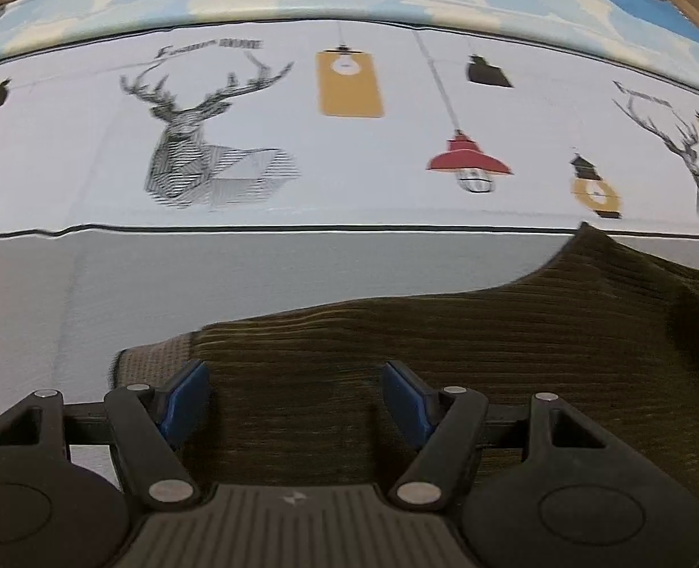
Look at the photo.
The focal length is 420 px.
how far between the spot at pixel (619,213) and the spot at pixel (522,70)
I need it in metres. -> Roughly 0.223 m.
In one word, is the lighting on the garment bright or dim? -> Dim
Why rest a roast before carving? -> Resting helps the meat keep more of its juices when it is cut.
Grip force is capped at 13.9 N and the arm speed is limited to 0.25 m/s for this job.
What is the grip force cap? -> The grip force is capped at 13.9 N.
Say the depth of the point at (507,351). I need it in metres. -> Roughly 0.241 m.
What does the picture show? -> A two-jaw gripper is positioned over a dark brown ribbed garment lying on a printed, light-colored cloth.
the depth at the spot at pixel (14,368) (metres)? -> Roughly 0.221 m.
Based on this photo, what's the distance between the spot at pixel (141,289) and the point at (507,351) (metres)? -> Roughly 0.239 m.
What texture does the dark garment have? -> It has a ribbed texture of fine parallel lines.
